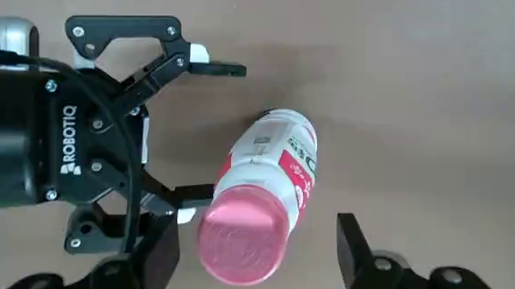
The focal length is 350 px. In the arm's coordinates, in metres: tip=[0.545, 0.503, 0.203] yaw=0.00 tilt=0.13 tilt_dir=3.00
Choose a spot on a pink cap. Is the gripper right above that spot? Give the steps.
Pink cap: at (241, 235)
Going straight down, the gripper lands at: (260, 222)
Offset right in the picture ≈ -0.006 m
Offset up in the picture ≈ -0.001 m
Picture right, in the arm's axes = (cos(yaw), sin(yaw)) = (cos(0.00), sin(0.00)) = (1.000, 0.000)
Picture up, in the arm's axes = (-sin(yaw), cos(yaw)) = (0.000, 1.000)
Move = offset right * picture right + offset up * picture up = -0.006 * (1.000, 0.000) + (-0.001) * (0.000, 1.000) = (-0.006, -0.001) m
Target = tip + move = (0.545, 0.503) + (-0.006, -0.001) = (0.539, 0.502) m
Length of the move = sqrt((-0.006)^2 + (-0.001)^2) = 0.006 m
Lined up (within 0.02 m)? 0.006 < 0.02, so yes
